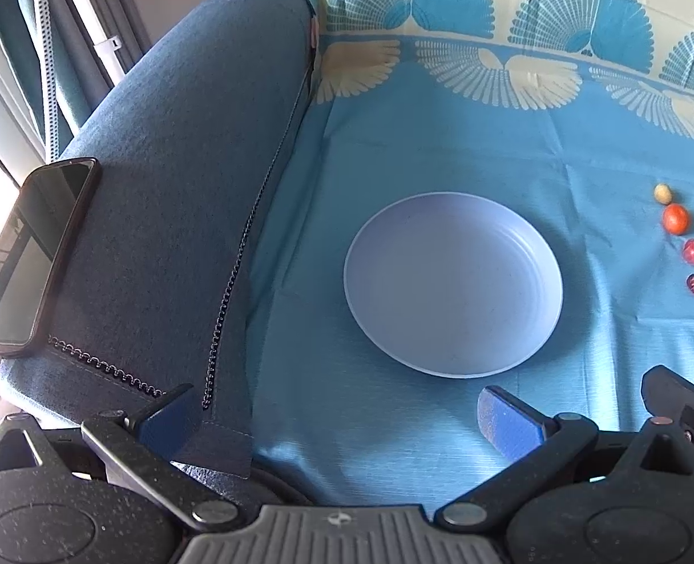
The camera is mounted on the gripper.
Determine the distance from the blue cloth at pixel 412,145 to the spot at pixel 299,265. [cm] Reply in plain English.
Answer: The blue cloth at pixel 412,145 and the spot at pixel 299,265 are 21.5cm apart.
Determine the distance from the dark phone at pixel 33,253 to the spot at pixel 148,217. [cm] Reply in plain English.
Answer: The dark phone at pixel 33,253 and the spot at pixel 148,217 are 9.0cm apart.
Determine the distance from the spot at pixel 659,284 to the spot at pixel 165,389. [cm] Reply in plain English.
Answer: The spot at pixel 659,284 and the spot at pixel 165,389 are 45.8cm apart.
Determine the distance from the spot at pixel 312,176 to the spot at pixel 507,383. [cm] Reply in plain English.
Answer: The spot at pixel 312,176 and the spot at pixel 507,383 are 30.2cm apart.
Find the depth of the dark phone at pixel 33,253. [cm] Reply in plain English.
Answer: Along the camera's viewing axis, the dark phone at pixel 33,253 is 23.0cm out.
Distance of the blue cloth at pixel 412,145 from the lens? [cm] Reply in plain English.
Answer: Relative to the camera, the blue cloth at pixel 412,145 sits at a depth of 49.0cm.
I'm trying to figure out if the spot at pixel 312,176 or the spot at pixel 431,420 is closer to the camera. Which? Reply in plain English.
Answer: In the comparison between the spot at pixel 312,176 and the spot at pixel 431,420, the closer to the camera is the spot at pixel 431,420.
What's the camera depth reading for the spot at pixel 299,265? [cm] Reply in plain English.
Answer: The spot at pixel 299,265 appears at a camera distance of 39.5cm.
